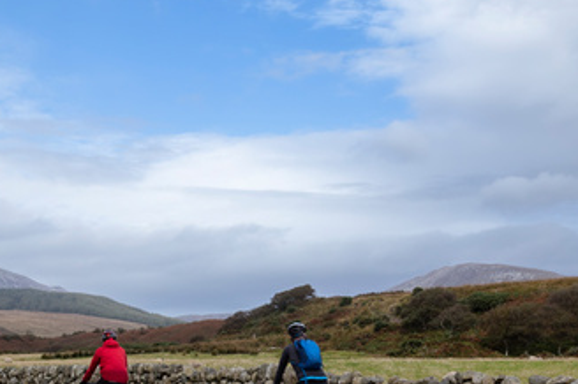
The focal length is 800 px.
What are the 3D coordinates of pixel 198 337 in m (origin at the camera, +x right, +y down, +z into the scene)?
(-8.84, 14.17, 76.92)

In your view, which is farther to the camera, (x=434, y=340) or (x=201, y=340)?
(x=201, y=340)

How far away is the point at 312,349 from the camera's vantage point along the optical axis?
12553mm

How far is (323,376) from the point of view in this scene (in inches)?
492

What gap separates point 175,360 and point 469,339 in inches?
693

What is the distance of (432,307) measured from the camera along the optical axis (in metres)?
55.3

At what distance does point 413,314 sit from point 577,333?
1132 centimetres

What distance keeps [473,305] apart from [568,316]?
908 cm

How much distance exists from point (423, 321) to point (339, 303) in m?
18.2

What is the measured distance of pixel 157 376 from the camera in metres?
24.6

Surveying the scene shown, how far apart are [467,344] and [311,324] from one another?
1871 cm

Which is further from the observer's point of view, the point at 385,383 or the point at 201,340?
the point at 201,340

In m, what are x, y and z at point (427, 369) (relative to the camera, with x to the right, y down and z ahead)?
(5.33, 6.96, 31.97)

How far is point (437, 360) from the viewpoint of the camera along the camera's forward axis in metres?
40.8

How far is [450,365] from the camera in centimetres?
3547

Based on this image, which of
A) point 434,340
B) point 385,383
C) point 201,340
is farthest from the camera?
point 201,340

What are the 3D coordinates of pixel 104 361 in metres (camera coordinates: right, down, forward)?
(-3.54, 3.29, 15.06)

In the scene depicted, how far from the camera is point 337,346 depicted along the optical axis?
168 ft

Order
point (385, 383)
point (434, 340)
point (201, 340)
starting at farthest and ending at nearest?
point (201, 340) → point (434, 340) → point (385, 383)

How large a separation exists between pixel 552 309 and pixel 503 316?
2.67 metres

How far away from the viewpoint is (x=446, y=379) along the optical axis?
1706 cm

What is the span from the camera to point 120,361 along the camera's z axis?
49.9 ft
